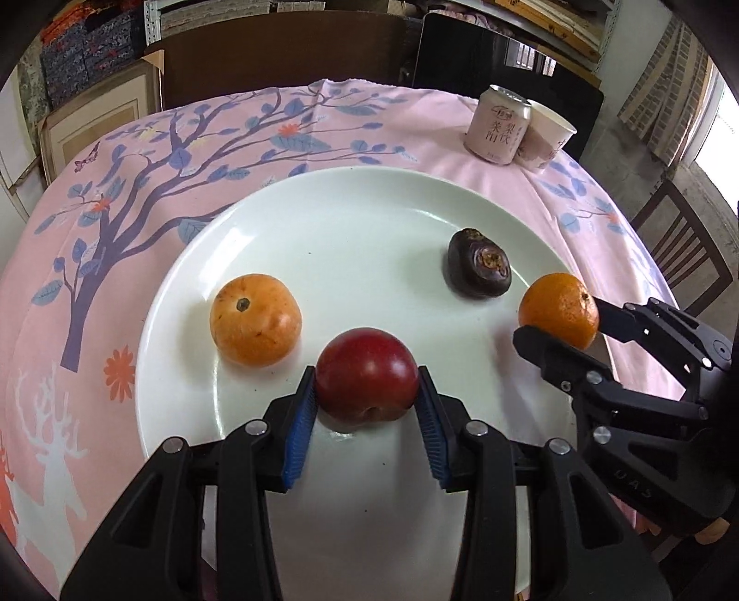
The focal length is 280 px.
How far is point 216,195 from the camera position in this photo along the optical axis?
0.201 metres

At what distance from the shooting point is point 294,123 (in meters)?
0.271

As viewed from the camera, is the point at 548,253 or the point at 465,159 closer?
the point at 548,253

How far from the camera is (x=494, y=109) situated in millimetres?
235

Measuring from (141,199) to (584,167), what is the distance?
176.1cm

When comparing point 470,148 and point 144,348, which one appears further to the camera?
point 470,148

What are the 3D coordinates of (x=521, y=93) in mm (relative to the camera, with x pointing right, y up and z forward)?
(621, 838, 766)

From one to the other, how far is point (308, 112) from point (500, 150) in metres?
0.234

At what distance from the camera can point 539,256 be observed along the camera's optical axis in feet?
0.560

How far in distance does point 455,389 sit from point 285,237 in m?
0.128

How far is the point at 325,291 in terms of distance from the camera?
158 mm

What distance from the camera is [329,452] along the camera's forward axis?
0.116 meters

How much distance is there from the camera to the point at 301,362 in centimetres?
13.6

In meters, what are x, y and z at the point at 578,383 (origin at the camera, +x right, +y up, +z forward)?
(0.088, -0.033, 0.090)

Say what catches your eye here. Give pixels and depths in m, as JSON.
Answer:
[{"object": "round white plate", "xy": [194, 287], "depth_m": 0.123}, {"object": "dark red round plum", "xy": [366, 372], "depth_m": 0.099}]

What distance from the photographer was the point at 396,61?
0.721m

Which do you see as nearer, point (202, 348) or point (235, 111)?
point (202, 348)

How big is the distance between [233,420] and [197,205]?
0.556 feet
